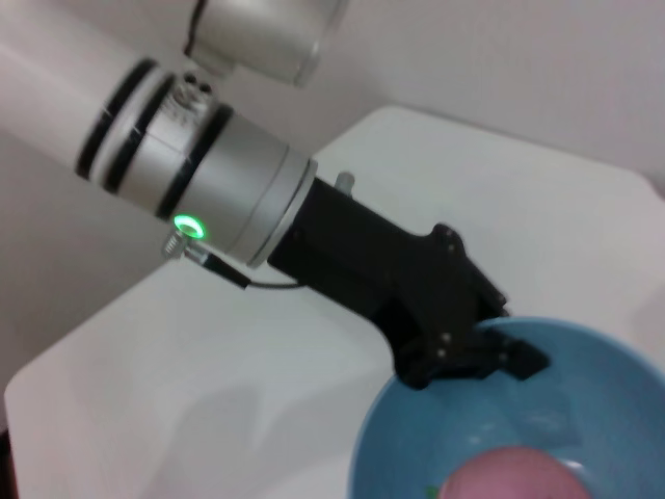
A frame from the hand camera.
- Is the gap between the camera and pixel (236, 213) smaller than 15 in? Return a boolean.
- True
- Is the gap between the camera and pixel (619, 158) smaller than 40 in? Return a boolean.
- True
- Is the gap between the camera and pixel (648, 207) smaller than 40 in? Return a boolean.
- True
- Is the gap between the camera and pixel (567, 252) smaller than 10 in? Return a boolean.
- False
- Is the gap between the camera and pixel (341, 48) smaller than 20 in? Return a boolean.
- False
